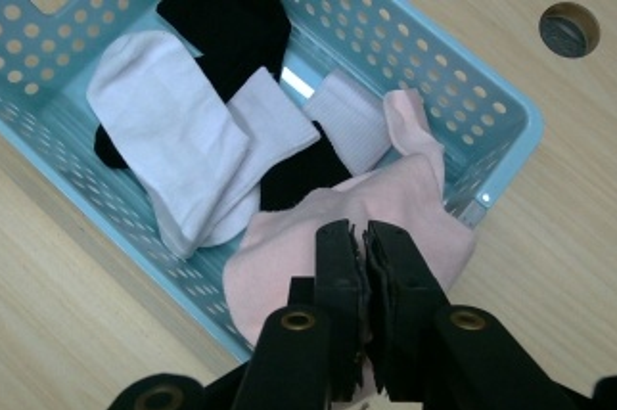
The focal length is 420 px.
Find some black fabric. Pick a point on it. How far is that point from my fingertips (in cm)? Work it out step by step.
Where the fingertips would meet: pixel (353, 261), depth ≈ 11.2 cm
Black fabric: pixel (309, 171), depth ≈ 28.4 cm
Ahead = object depth - fingertip depth = 28.4 - 11.2 = 17.2 cm
Right of the fingertips ≈ -1.6 cm
Down from the fingertips ≈ -4.9 cm
Total distance = √(ahead² + right² + down²) = √(17.2² + (-1.6)² + (-4.9)²) = 18.0 cm
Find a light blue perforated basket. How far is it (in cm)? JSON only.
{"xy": [12, 52], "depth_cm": 26.4}
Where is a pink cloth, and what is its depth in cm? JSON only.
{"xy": [393, 196], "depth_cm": 14.2}
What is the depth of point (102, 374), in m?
0.284
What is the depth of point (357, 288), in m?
0.081
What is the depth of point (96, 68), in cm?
30.3
